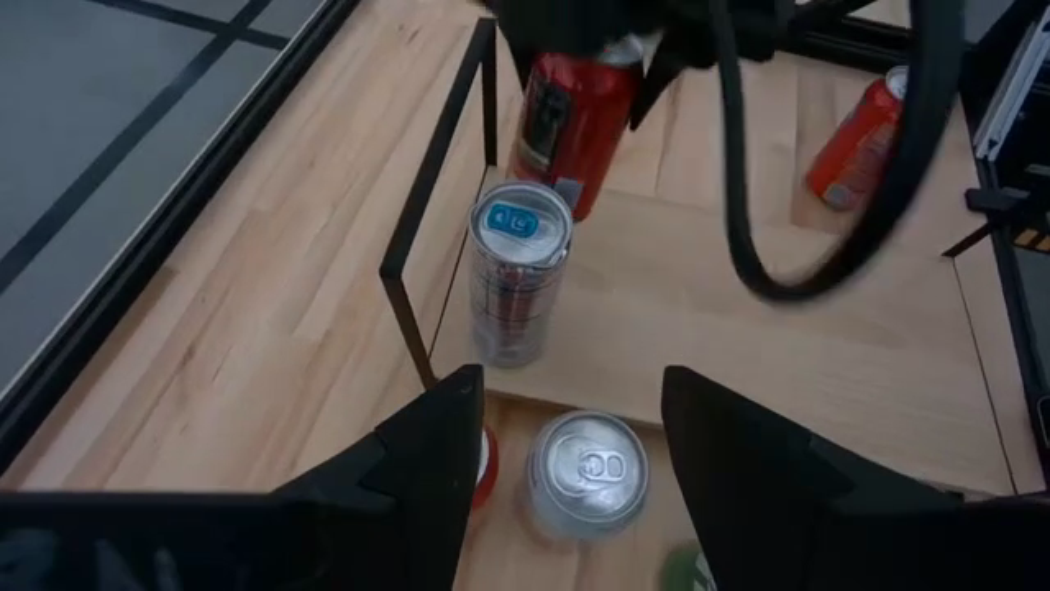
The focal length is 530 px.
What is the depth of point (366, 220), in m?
0.478
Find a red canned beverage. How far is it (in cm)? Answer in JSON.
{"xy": [581, 91], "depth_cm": 28.9}
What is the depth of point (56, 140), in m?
1.605
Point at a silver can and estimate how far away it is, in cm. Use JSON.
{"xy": [519, 215], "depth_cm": 26.9}
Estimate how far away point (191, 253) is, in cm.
44.8
